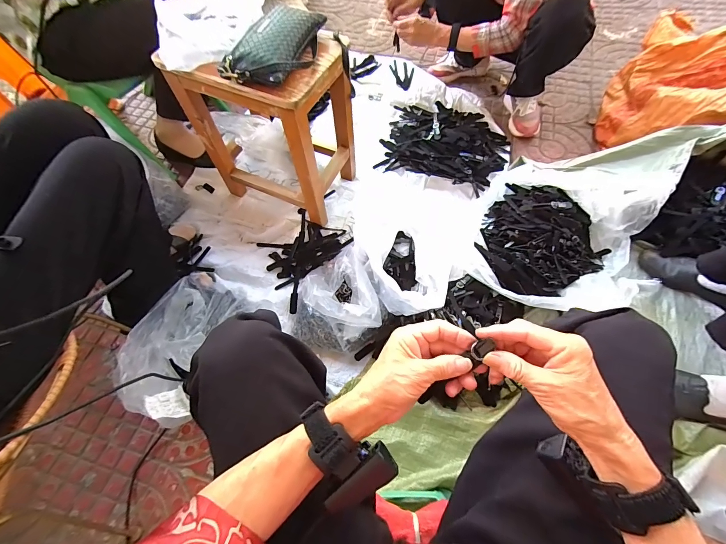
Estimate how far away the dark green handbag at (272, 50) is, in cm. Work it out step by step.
Edges: (220, 74), (326, 17)
Real size ~ 21.9 cm
Size in pixels = sqrt((326 - 220)**2 + (74 - 17)**2) = 120 px
Focal length ~ 310 px
Distance from the camera = focal length * real size / size in pixels = 310 * 21.9 / 120 = 56.6 cm
